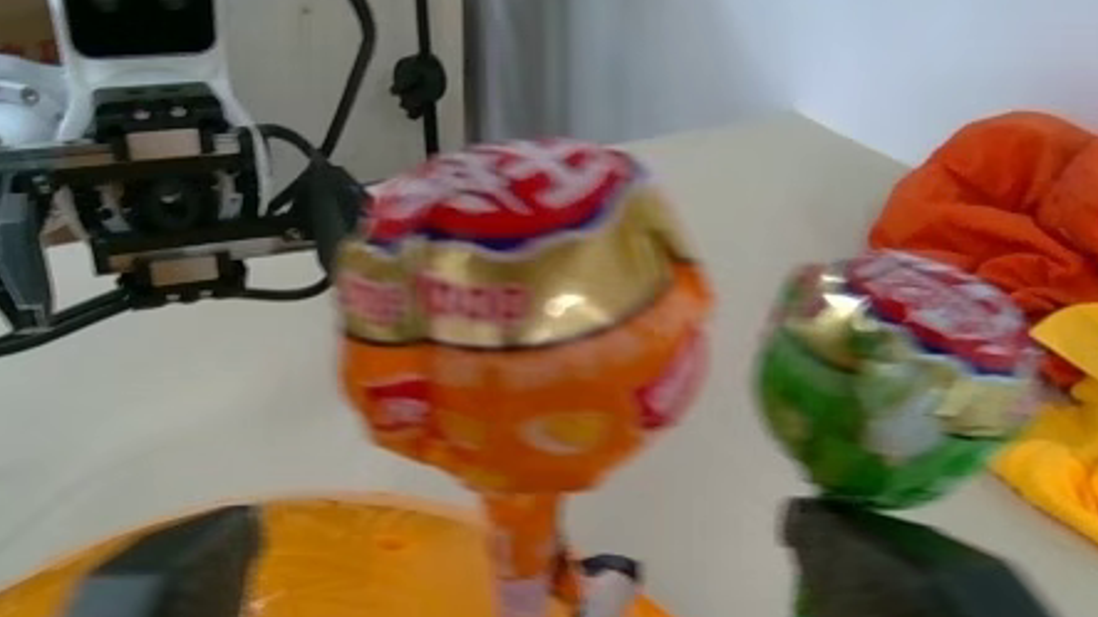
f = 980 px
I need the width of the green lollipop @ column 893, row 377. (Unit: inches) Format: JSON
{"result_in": 1.1}
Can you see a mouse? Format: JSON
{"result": false}
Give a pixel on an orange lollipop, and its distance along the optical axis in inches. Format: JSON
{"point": [521, 320], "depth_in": 3.6}
